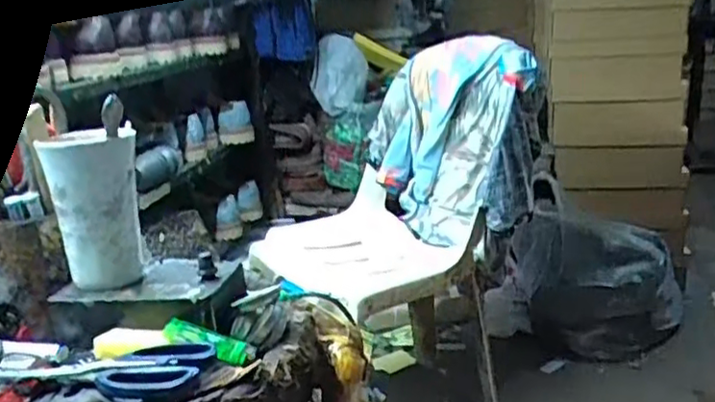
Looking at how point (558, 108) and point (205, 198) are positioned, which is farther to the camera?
point (558, 108)

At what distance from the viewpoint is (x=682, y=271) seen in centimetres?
198.7

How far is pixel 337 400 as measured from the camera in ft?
1.950

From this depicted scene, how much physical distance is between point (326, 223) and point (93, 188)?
31.62 inches

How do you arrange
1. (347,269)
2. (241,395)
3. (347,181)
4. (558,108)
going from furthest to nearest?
(347,181), (558,108), (347,269), (241,395)

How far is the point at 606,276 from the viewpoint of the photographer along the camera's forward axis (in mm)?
1594

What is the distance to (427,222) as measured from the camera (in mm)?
1385

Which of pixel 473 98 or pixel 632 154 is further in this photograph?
pixel 632 154

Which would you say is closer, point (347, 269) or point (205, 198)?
point (347, 269)

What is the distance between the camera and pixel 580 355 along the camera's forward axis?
1.577 metres

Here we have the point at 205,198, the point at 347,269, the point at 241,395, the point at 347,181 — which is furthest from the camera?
the point at 347,181

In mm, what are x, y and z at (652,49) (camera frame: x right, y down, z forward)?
(782, -402, 1764)

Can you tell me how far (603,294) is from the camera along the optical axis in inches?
62.75

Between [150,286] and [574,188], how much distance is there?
148.2 cm

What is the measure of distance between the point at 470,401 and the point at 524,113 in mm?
670

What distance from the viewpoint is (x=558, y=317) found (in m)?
1.611

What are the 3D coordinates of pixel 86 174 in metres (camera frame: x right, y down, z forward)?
(-0.231, -0.023, 0.569)

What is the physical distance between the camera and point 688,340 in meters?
1.559

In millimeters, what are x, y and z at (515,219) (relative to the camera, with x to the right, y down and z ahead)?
(273, 32, 1150)

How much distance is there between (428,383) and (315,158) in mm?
747

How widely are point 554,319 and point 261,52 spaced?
1.019 metres

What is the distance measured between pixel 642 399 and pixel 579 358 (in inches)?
6.39

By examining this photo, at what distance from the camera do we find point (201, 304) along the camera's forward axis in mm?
575
